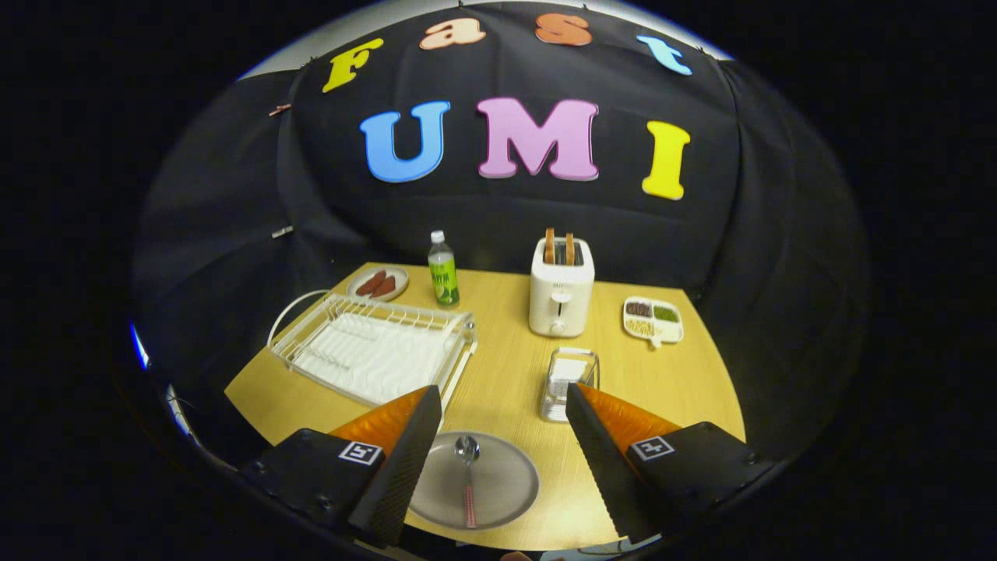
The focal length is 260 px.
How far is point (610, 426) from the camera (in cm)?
8.8
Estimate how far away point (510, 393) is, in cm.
40.4
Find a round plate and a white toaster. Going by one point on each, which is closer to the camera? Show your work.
Round plate: pixel (396, 271), depth: about 76.3 cm
White toaster: pixel (562, 281), depth: about 44.9 cm
Comparison: 44.9 < 76.3
Answer: white toaster
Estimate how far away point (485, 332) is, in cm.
55.1
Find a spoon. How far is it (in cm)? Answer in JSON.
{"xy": [465, 446], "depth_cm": 29.4}
